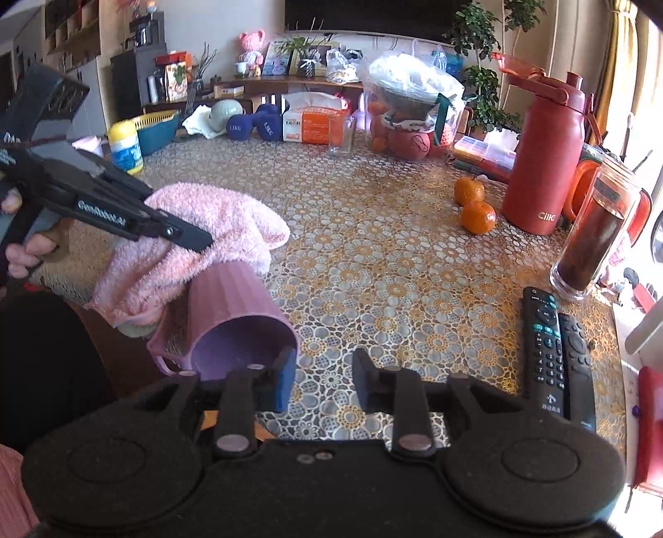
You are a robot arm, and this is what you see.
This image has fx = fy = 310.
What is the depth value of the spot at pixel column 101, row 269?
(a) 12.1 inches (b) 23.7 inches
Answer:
(a)
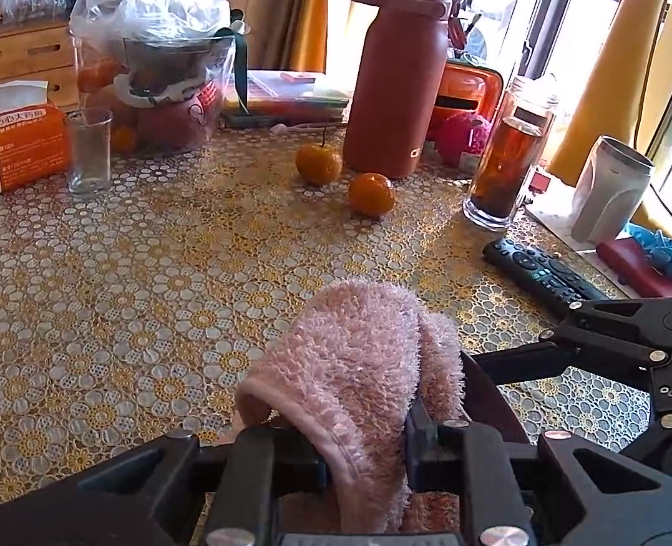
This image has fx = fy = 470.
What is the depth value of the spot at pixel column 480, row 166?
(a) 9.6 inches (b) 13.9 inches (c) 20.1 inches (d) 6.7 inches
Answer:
(c)
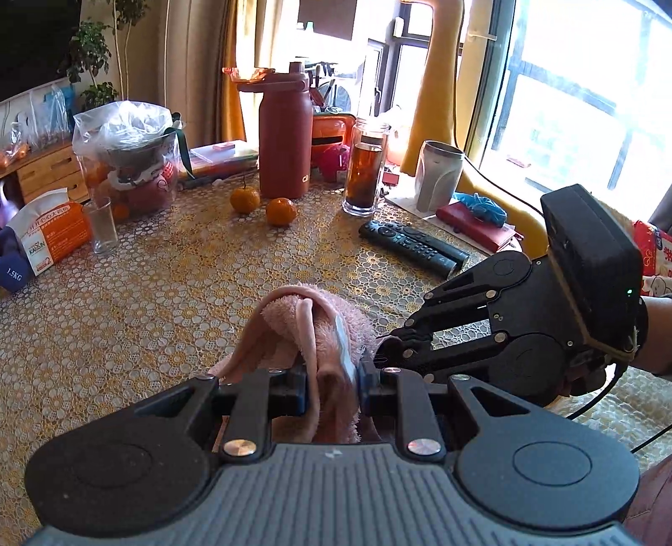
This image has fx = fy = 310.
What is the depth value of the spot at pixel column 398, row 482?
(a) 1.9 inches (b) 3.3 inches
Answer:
(a)
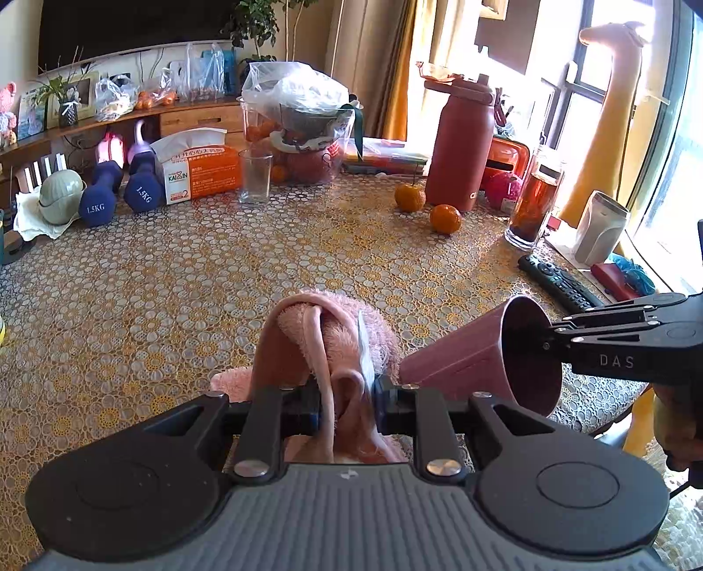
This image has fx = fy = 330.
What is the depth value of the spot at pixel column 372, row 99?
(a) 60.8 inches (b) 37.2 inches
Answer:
(a)
